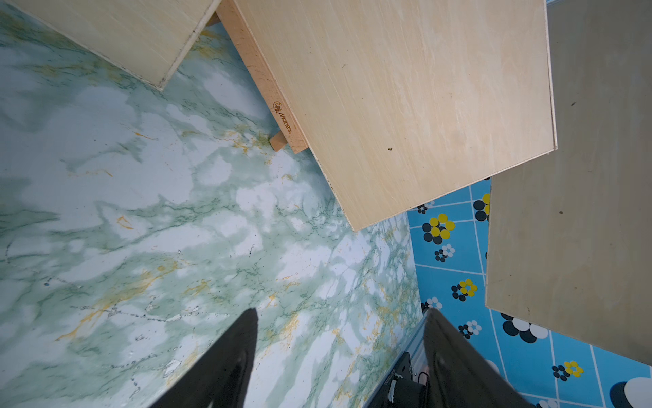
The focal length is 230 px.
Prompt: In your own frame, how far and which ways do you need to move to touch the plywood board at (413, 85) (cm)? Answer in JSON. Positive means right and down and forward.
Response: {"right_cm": 9.1, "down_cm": -7.1, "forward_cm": 23.5}

